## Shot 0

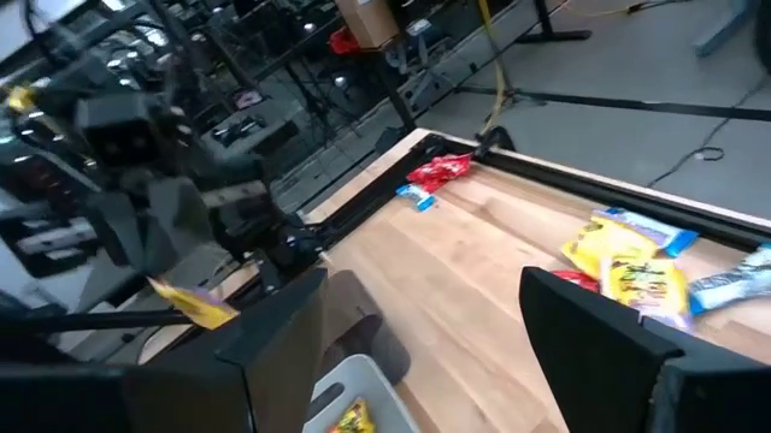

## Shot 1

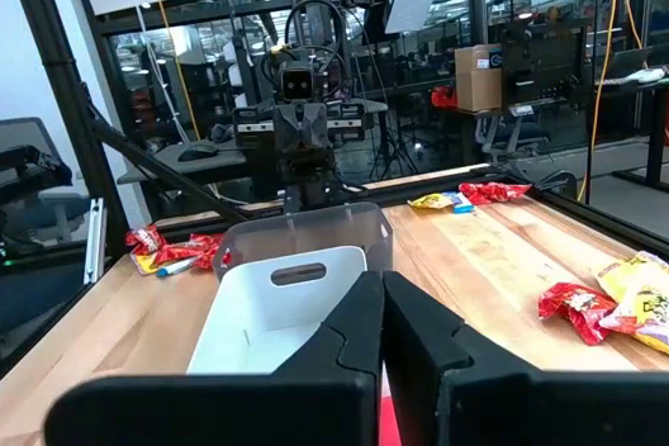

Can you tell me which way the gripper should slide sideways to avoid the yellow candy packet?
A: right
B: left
B
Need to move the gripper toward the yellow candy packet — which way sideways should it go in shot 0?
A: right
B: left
A
